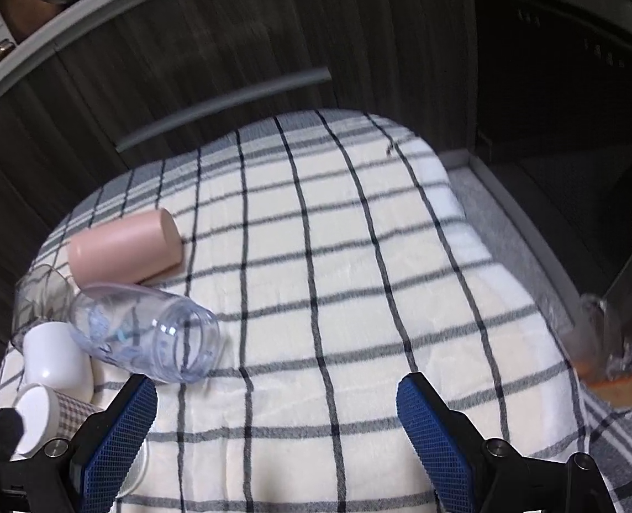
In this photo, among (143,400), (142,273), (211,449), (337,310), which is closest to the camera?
(143,400)

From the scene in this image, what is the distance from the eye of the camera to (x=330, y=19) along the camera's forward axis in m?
0.65

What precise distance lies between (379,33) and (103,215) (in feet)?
2.36

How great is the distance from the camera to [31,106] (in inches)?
23.10

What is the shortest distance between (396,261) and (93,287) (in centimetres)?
25.3

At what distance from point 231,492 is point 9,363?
0.35 meters

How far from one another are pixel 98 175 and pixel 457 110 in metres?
1.04

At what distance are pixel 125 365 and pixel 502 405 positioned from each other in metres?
0.26

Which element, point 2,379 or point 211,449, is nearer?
point 211,449

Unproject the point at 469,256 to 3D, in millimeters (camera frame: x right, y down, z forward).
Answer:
(130, -2, 266)

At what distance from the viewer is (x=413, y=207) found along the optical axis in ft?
1.03

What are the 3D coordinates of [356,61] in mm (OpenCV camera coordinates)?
(111, -482, 740)

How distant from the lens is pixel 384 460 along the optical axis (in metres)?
0.18

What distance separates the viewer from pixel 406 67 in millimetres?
760

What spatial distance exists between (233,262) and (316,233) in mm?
82

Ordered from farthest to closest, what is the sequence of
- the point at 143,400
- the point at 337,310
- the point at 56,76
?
1. the point at 56,76
2. the point at 337,310
3. the point at 143,400

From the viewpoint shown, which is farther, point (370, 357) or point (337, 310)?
point (337, 310)

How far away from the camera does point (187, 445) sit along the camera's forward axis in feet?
0.66

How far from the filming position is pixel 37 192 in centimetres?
77.1

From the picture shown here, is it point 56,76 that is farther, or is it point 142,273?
point 56,76

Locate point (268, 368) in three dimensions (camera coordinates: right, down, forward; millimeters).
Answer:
(-33, 81, 235)

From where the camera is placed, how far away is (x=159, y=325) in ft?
0.67

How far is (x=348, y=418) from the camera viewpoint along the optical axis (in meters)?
0.20
